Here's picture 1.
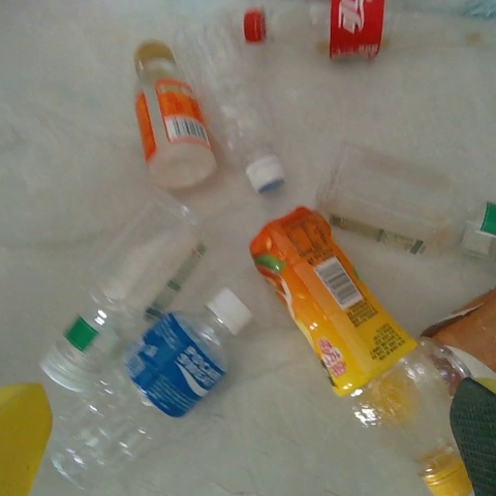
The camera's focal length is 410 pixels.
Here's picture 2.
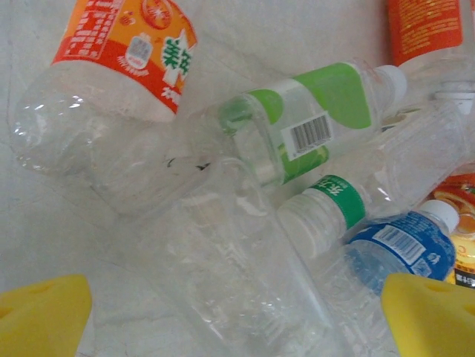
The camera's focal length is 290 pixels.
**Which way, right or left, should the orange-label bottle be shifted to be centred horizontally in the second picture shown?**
right

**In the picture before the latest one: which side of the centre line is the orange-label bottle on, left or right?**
right

